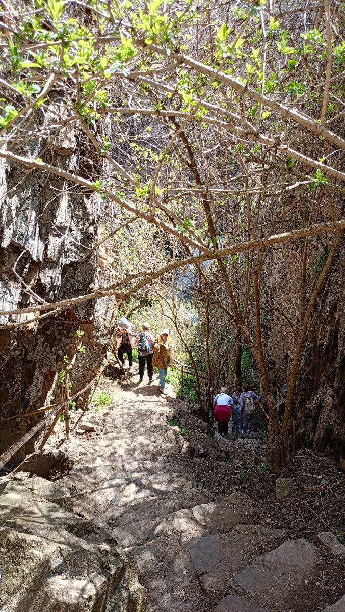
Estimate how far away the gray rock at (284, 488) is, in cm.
449.2
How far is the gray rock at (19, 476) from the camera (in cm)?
448.4
